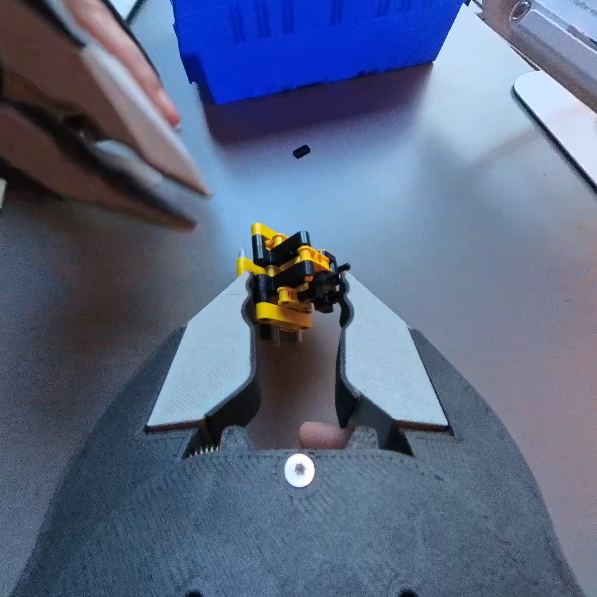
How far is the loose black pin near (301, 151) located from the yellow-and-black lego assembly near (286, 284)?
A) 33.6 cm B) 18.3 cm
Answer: B
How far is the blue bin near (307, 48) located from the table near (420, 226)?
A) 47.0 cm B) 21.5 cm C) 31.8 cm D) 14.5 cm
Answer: B
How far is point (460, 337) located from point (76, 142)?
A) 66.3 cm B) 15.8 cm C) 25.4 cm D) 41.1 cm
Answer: C
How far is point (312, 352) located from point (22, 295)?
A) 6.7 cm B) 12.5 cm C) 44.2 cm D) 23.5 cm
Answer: D
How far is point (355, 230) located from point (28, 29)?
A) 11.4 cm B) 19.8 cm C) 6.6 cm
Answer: B
